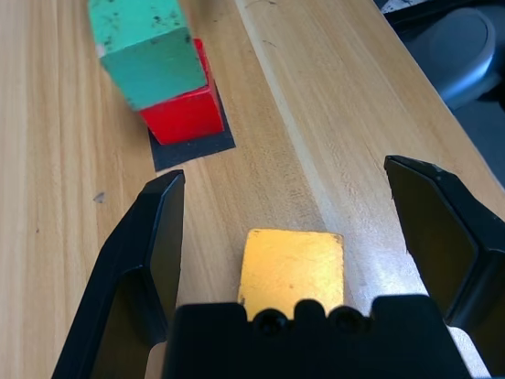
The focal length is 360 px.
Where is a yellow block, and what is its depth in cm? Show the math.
Pixel: (291, 266)
Opposite edges: (241, 274), (342, 274)
Size in the image = 342 - 241 = 101 px
Actual size: about 3.8 cm
Distance from the camera = focal length * actual size / size in the image = 360 * 3.8 / 101 = 13.5 cm
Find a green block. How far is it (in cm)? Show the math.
Pixel: (146, 53)
Opposite edges: (101, 58), (188, 28)
Size in the image = sqrt((188 - 101)^2 + (58 - 28)^2) = 92 px
Actual size: about 3.9 cm
Distance from the camera = focal length * actual size / size in the image = 360 * 3.9 / 92 = 15.3 cm
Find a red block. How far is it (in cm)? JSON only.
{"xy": [188, 117], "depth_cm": 20.0}
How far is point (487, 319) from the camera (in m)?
0.077
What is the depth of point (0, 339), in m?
0.177
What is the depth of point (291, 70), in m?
0.234
